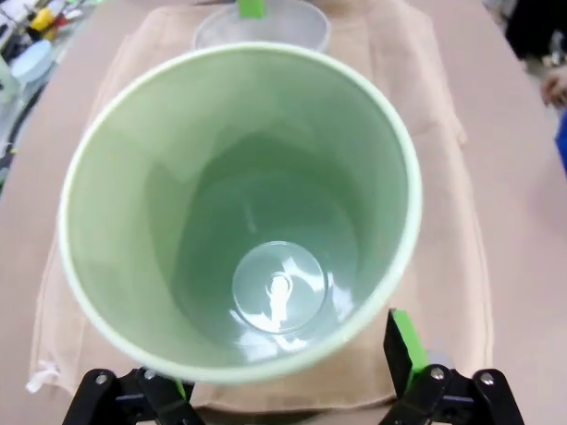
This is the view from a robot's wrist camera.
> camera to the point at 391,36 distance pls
293 mm
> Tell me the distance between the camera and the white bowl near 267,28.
274 mm
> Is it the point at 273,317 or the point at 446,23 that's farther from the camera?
the point at 446,23
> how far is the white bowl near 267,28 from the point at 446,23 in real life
226 mm
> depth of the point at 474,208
236 mm
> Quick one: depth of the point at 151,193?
109 mm
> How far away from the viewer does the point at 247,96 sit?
104 mm
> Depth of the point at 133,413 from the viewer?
86 mm
